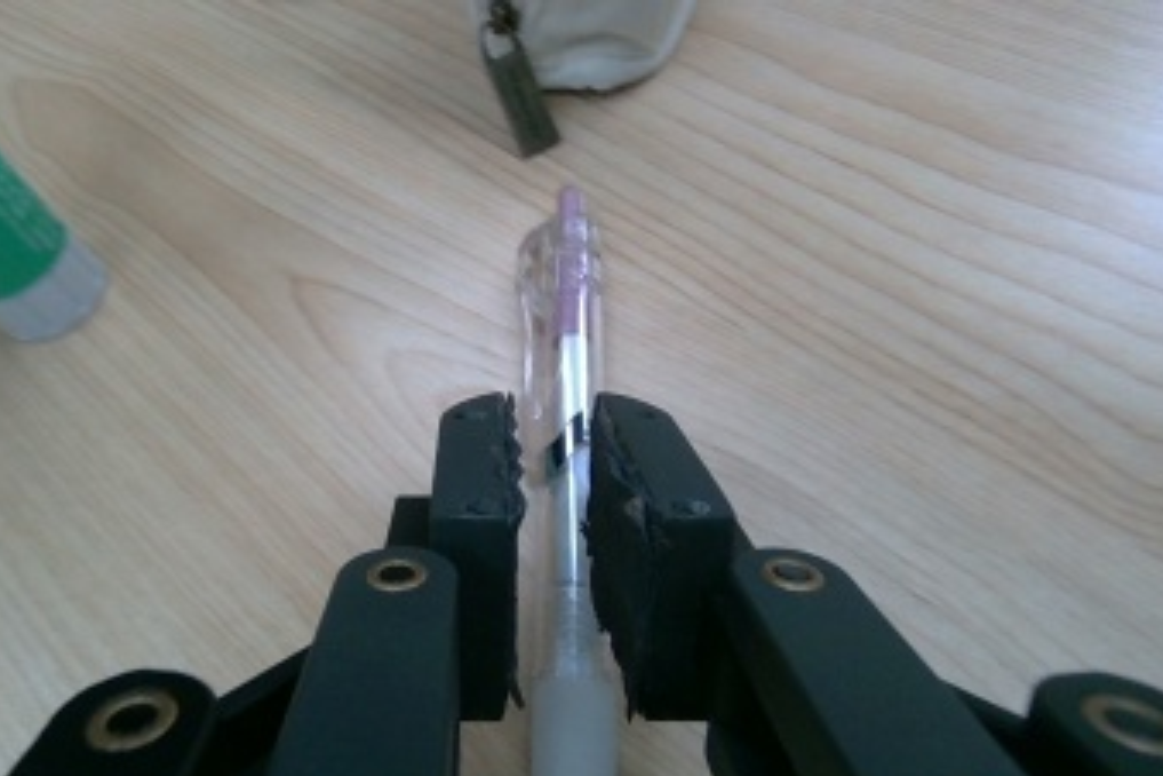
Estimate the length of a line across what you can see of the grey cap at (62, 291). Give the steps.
Real size ≈ 2.3 cm
Edges: (9, 329), (101, 264)
Apparent size = √((101 − 9)² + (329 − 264)²) = 113 px
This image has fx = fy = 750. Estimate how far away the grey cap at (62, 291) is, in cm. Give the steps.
Depth = focal length × real size ÷ apparent size = 750 × 2.3 ÷ 113 = 15.3 cm
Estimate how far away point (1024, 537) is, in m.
0.113
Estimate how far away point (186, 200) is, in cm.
17.8
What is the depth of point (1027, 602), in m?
0.108
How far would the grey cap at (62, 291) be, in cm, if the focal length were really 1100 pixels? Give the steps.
Depth = focal length × real size ÷ apparent size = 1100 × 2.3 ÷ 113 = 22.4 cm
